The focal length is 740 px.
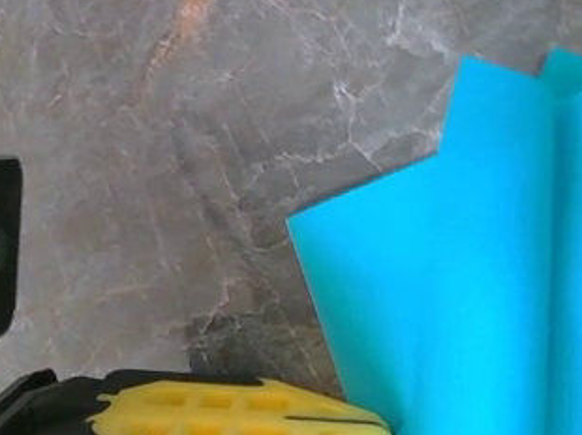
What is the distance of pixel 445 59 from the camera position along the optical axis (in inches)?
5.63

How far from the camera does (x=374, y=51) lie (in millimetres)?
153

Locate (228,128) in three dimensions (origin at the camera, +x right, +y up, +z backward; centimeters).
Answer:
(-1.6, 2.3, -18.5)

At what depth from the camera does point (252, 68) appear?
0.176 m

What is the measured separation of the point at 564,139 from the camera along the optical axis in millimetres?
129

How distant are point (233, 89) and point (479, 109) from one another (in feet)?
0.231

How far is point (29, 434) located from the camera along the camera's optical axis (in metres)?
0.159

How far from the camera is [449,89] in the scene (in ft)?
0.471

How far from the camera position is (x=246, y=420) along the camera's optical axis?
0.157m

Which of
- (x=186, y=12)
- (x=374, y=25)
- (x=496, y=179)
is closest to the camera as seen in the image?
(x=496, y=179)

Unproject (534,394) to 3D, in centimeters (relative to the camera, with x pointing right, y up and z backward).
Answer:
(4.4, -3.2, -13.7)

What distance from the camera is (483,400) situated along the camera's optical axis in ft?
0.456

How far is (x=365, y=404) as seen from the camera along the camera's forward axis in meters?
0.168

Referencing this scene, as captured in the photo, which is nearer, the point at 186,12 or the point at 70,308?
the point at 186,12

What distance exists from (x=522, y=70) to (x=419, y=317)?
53mm

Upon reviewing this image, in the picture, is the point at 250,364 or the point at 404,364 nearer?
the point at 404,364

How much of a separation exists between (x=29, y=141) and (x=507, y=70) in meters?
0.178

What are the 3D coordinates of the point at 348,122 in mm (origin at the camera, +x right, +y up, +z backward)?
(12, 21, -161)

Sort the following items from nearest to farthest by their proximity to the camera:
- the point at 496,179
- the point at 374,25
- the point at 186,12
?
the point at 496,179 → the point at 374,25 → the point at 186,12

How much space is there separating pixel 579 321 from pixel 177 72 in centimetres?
11.7

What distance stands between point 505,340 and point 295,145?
65 mm

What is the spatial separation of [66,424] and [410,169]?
0.302 ft

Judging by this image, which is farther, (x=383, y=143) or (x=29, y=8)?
(x=29, y=8)
